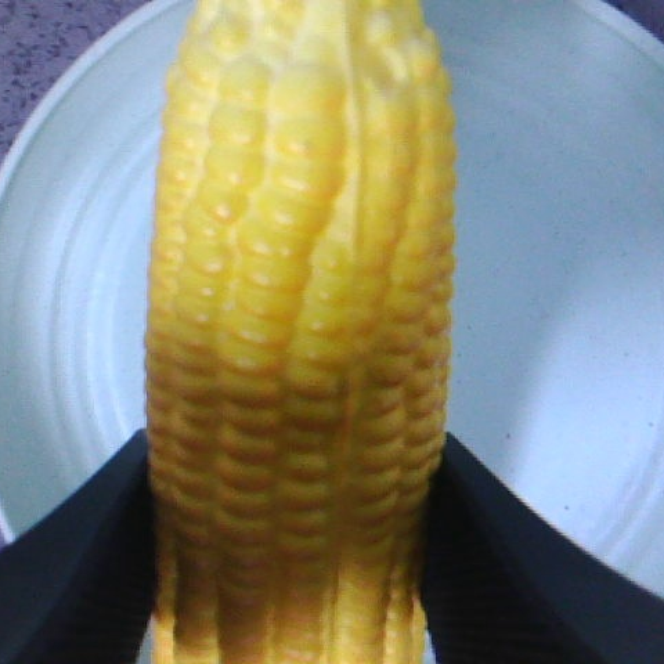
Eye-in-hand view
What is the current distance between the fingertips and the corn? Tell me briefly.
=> Right now, the corn is 51 mm from the gripper tips.
